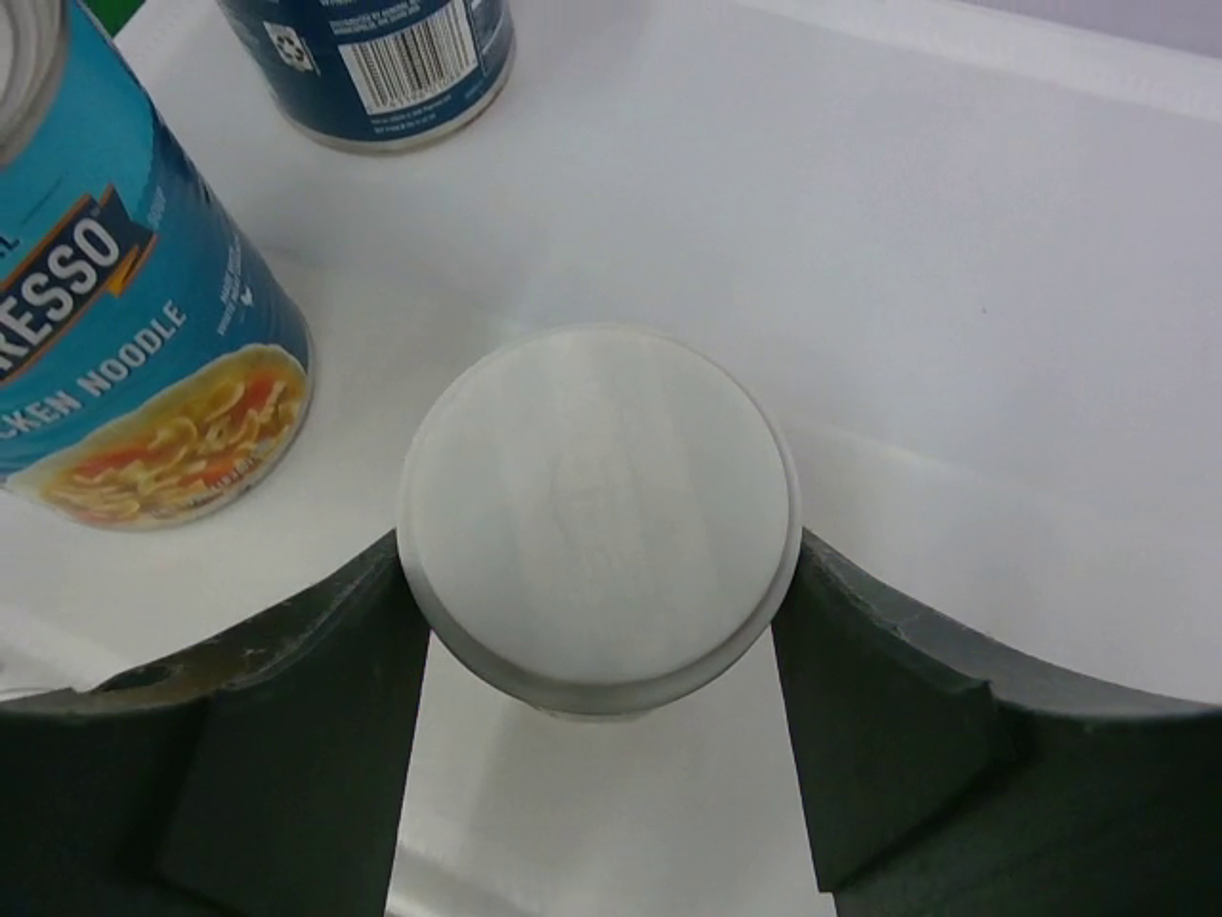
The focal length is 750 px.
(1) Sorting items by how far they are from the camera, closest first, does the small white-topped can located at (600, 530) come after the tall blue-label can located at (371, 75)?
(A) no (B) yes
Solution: A
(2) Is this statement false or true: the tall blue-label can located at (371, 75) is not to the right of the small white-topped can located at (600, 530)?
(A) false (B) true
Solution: B
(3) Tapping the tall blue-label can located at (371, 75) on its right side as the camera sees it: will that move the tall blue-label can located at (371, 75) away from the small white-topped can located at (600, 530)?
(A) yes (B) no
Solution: A
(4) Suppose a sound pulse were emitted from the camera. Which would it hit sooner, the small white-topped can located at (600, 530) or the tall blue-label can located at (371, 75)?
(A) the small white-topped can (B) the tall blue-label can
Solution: A
